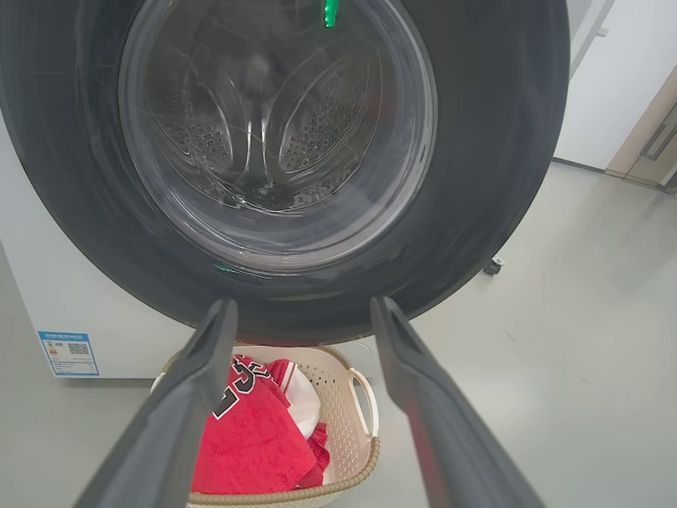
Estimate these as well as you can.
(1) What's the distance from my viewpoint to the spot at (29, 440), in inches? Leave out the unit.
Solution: 15.1
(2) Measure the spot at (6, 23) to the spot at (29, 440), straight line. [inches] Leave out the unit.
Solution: 18.7
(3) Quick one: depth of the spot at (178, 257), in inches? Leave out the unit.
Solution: 15.2
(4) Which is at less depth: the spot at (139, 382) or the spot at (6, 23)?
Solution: spot at (6, 23)
